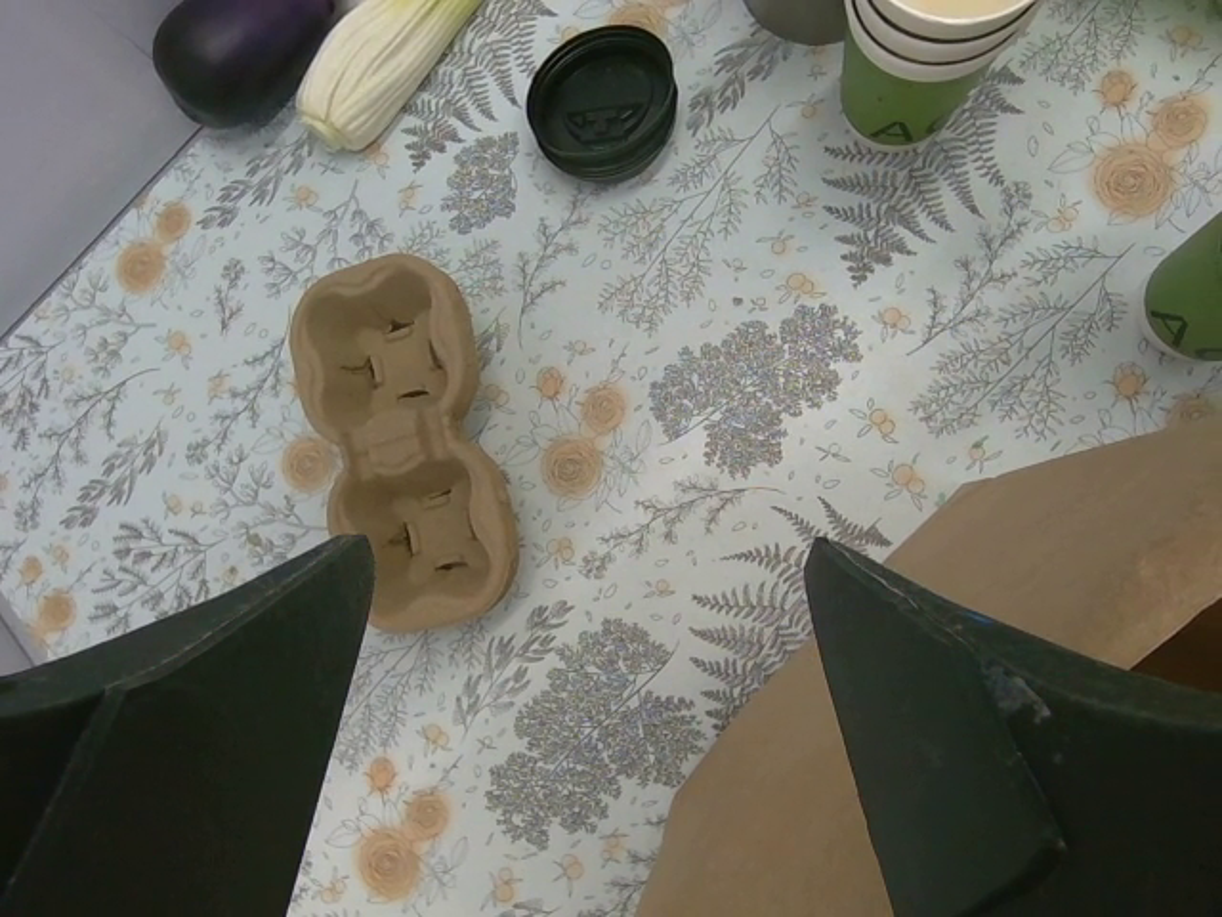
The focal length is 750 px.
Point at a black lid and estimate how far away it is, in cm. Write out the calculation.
Pixel: (604, 94)
Edges: (527, 103), (676, 103)
Apparent span = 676 - 527 = 149 px
Physical span ≈ 9.5 cm
Depth = focal length · physical span / apparent span = 750 · 9.5 / 149 = 47.8 cm
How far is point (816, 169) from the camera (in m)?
0.460
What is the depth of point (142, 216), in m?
0.547
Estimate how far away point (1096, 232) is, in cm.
42.8
